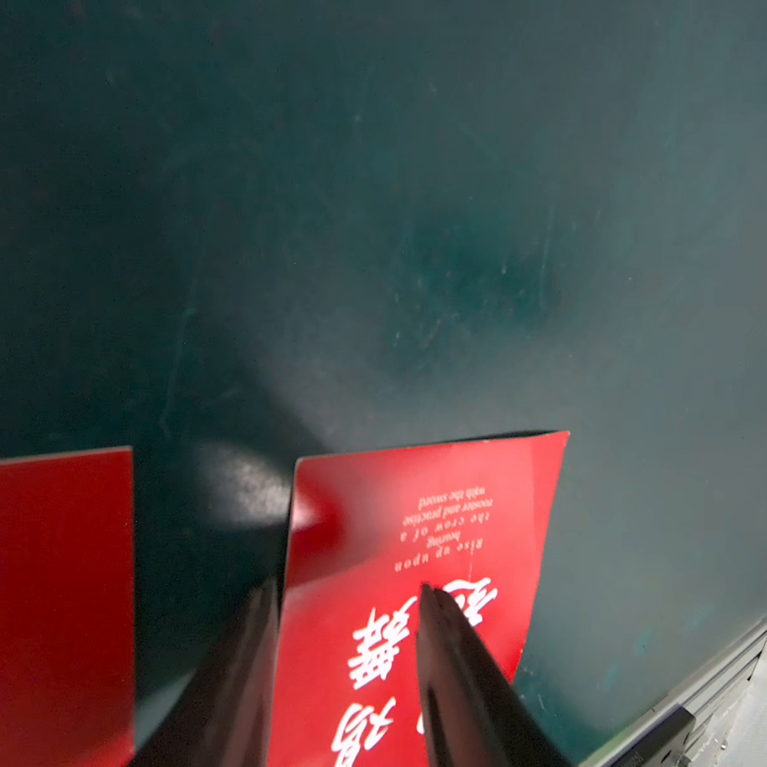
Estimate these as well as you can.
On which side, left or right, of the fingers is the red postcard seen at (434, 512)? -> Right.
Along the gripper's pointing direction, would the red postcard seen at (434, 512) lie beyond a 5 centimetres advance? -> no
